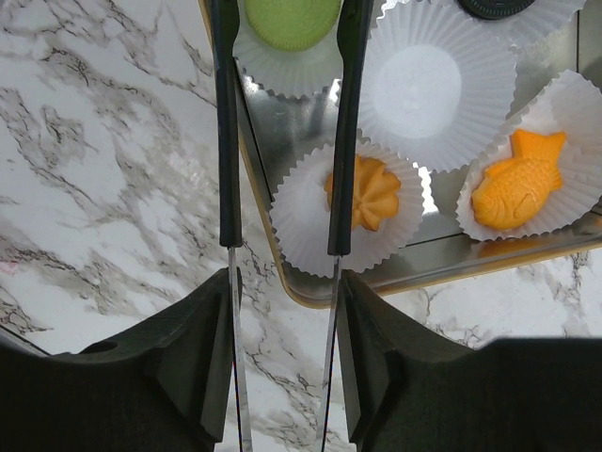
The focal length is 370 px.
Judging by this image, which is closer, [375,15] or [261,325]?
[375,15]

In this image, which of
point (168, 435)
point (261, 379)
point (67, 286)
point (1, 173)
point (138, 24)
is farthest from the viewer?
point (261, 379)

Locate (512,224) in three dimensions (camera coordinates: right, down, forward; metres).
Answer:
(0.118, -0.003, 0.208)

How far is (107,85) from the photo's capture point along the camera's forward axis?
8.04 inches

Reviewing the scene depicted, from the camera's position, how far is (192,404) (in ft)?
0.28

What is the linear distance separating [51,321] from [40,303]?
0.01 meters

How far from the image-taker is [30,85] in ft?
0.67

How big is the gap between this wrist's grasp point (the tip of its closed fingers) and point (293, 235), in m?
0.07

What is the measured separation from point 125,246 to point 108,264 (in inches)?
0.71

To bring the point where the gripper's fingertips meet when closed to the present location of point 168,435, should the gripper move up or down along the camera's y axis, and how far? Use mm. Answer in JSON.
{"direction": "down", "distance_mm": 22}

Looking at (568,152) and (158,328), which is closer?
(158,328)

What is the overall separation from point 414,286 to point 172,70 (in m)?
0.17

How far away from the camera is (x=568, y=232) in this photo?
19.9cm

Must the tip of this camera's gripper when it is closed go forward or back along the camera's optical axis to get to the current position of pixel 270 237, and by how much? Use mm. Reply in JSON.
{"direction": "forward", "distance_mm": 38}

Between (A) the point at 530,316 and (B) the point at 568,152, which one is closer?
(B) the point at 568,152

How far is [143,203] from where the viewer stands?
0.23m

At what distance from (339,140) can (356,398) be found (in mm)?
82

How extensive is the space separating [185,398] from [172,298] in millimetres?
178

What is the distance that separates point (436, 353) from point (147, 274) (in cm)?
21.8

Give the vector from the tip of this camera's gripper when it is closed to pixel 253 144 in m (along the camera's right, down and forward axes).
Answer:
(-0.022, -0.068, 0.062)

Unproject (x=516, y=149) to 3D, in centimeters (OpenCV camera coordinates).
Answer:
(12.0, -4.6, 20.5)

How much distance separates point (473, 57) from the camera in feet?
0.62

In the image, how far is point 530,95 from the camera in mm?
208

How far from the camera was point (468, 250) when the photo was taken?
0.21 metres

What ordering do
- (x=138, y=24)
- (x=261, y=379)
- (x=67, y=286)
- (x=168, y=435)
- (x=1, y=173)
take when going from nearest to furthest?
(x=168, y=435) < (x=138, y=24) < (x=1, y=173) < (x=67, y=286) < (x=261, y=379)

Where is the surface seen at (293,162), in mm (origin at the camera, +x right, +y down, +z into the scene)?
(-7, -40, 218)

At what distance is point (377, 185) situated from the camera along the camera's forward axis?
0.663 feet
